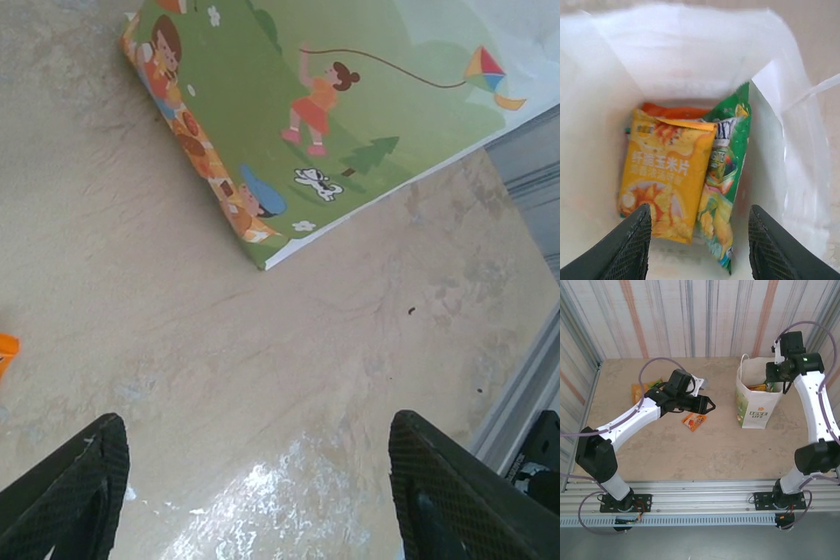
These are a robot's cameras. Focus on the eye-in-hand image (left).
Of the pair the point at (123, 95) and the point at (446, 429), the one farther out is the point at (446, 429).
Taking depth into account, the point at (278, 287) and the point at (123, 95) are 17.6 cm apart.
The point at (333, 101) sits 19.1 cm from the camera.
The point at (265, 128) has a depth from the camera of 22.4 cm.
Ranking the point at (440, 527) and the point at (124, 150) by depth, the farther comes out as the point at (124, 150).
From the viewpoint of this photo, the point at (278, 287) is 34.6 cm away.
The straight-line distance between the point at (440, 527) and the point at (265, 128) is 18.9 cm.
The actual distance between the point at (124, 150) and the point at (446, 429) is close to 35.5 cm.
